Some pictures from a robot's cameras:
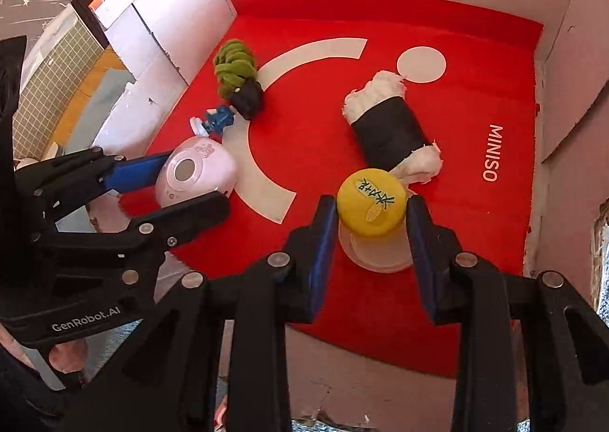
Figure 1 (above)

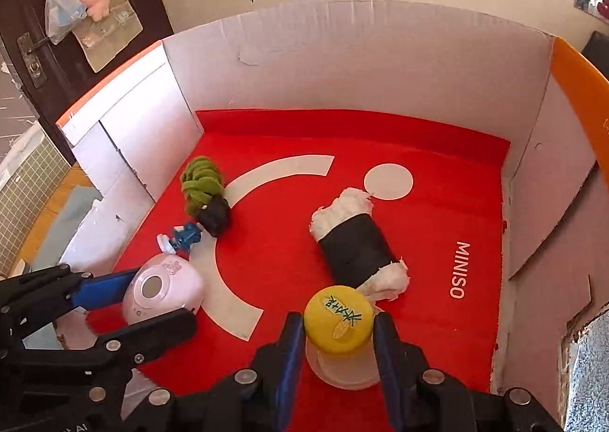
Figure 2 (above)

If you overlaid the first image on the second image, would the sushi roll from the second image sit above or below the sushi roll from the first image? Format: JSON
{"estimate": "below"}
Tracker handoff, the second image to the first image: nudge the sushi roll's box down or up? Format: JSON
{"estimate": "up"}
